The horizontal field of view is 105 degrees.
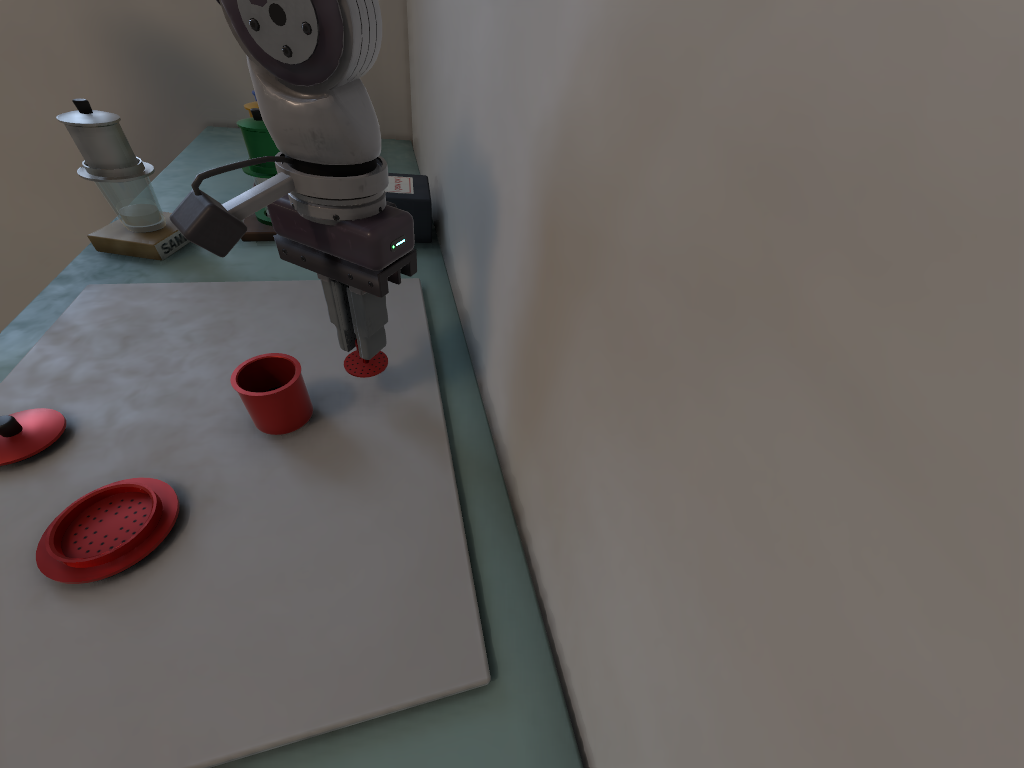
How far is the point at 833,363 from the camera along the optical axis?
0.277ft

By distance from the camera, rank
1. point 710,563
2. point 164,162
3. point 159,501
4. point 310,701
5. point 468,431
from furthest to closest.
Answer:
point 164,162 → point 468,431 → point 159,501 → point 310,701 → point 710,563

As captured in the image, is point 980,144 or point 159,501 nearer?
point 980,144

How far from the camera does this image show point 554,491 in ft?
0.85

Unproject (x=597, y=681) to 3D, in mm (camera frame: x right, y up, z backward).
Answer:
(48, -168, -221)

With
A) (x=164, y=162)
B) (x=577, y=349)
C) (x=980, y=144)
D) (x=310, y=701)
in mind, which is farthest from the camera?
(x=164, y=162)

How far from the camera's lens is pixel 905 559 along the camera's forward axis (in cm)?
7.5

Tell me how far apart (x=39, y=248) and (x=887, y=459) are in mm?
1755

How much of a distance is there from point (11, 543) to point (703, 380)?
451 millimetres

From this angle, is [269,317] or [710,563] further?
[269,317]

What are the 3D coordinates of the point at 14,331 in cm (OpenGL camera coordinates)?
(-54.3, 5.7, -42.7)

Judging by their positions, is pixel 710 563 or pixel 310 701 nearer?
pixel 710 563

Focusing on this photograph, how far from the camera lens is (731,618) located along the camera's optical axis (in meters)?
0.12

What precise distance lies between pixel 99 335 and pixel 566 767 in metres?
0.59

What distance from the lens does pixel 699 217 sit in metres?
0.12

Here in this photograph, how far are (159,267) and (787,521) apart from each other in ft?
2.42

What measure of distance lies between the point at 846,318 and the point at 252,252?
0.72m

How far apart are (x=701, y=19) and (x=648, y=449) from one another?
135mm

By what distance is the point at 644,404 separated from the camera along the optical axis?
153mm

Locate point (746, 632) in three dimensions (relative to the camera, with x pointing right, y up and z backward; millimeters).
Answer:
(68, -73, -114)

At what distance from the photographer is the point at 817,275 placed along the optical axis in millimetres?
86

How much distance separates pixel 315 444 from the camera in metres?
0.36

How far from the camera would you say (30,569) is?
0.27m
